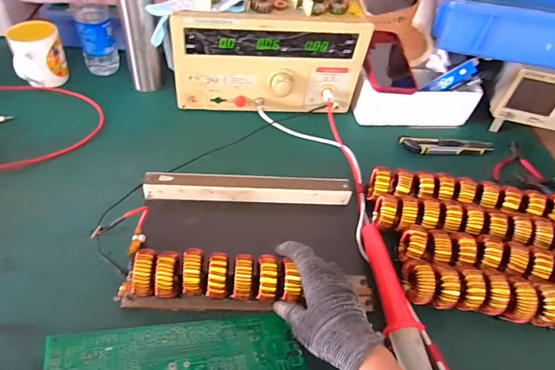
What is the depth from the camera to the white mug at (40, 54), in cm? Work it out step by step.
Edges: (28, 20), (46, 87)
Real size parallel to the image plane ≈ 12.8 cm
Apparent size = √((46 - 28)² + (87 - 20)²) = 69 px
Focal length ≈ 370 px
Distance = focal length · real size / apparent size = 370 · 12.8 / 69 = 68.6 cm
